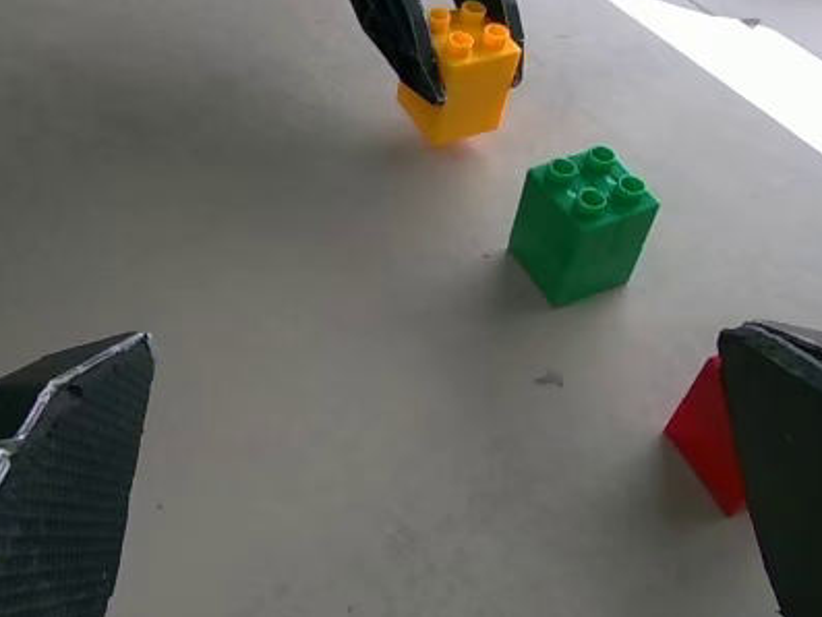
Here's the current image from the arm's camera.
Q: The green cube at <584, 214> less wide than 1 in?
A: Nope.
